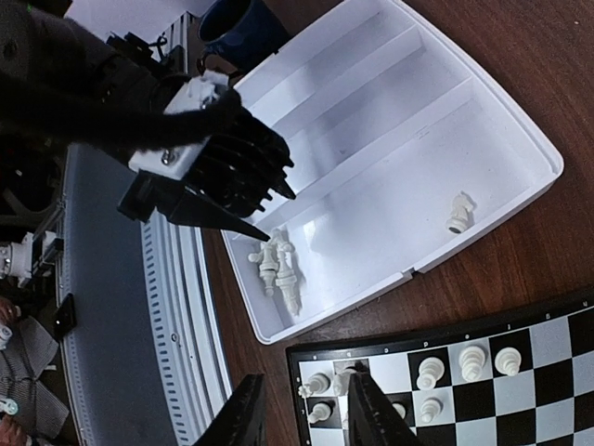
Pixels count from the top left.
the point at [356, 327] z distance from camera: 0.26 meters.
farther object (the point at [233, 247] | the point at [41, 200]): The point at [41, 200].
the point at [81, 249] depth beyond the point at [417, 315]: 0.32 meters.
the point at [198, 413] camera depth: 0.32 meters.
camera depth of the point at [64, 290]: 0.57 meters.
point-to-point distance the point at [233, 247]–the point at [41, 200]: 1.28 meters.
